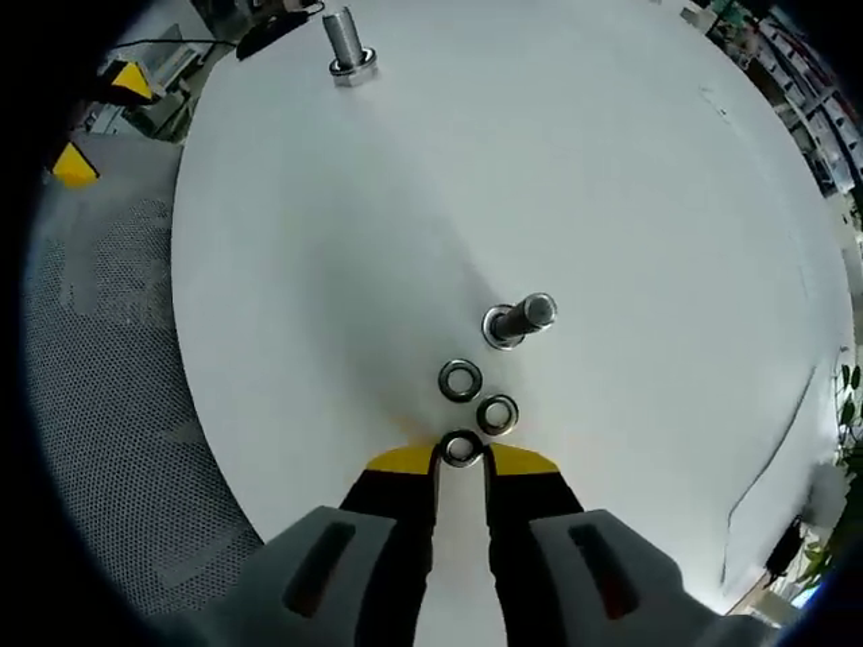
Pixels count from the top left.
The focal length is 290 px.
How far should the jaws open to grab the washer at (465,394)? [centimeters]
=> 1.9
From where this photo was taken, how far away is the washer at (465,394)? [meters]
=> 0.124
